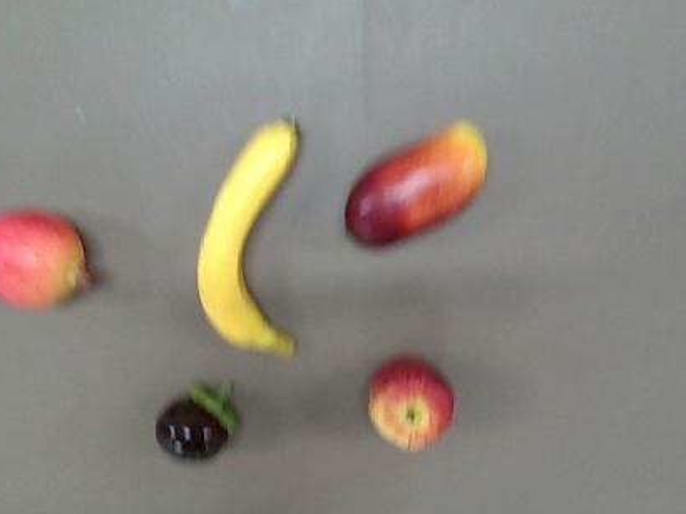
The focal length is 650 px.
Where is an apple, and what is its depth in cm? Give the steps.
Location: (412, 395)
Edge pixels: (410, 355), (410, 449)
Apparent size = 449 − 355 = 94 px
Real size ≈ 7.7 cm
Depth = focal length × real size ÷ apparent size = 650 × 7.7 ÷ 94 = 53.2 cm
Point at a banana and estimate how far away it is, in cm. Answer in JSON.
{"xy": [266, 158], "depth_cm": 48.9}
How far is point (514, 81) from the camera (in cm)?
50.0
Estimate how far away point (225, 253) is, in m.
0.507
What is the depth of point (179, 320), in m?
0.562
